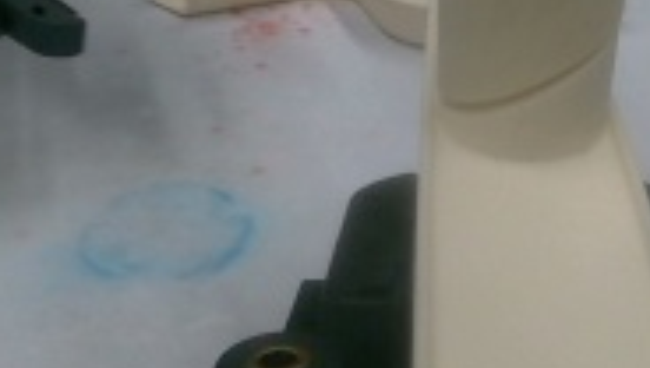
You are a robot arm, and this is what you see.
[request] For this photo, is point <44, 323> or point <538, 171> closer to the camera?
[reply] point <538, 171>
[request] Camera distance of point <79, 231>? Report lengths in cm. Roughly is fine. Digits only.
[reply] 23
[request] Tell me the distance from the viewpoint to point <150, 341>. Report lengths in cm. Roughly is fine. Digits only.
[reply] 20
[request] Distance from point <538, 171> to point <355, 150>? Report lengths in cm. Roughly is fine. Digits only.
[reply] 16
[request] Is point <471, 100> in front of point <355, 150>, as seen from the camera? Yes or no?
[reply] Yes.
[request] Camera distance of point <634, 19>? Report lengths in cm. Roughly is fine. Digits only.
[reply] 32
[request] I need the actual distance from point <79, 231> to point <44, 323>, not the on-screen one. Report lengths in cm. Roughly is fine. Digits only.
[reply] 4
